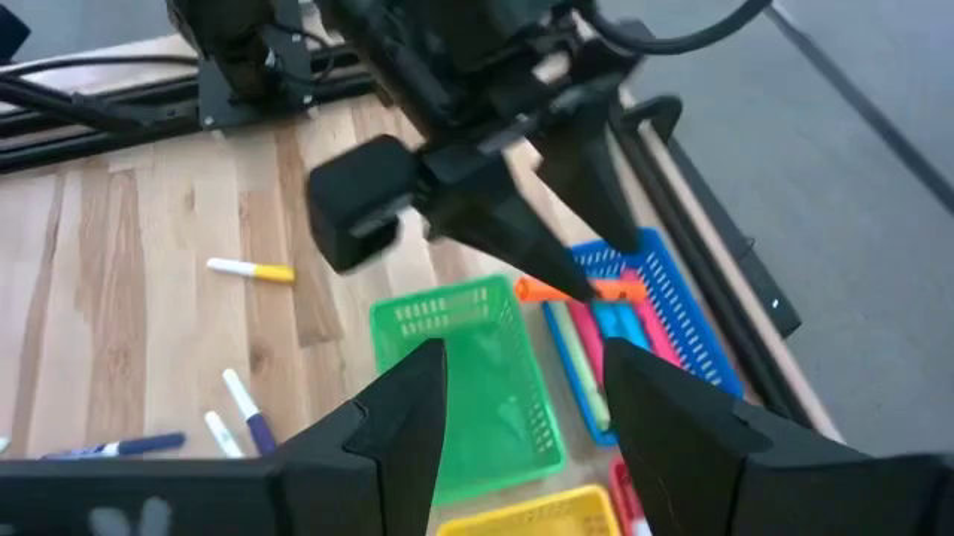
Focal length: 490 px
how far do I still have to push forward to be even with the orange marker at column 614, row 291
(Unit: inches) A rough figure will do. I'd say 10 in.
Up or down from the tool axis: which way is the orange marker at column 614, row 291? It's down.
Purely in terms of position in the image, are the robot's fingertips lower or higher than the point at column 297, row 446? The robot's fingertips are higher in the image.
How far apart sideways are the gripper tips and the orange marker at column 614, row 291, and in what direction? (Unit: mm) Should be 100 mm to the right.
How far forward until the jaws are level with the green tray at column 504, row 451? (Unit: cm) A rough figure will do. 21 cm.
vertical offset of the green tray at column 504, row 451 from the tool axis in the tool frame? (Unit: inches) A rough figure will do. Go 8 in down.
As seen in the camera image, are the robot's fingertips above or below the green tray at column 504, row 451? The robot's fingertips appear above the green tray at column 504, row 451 in the camera image.
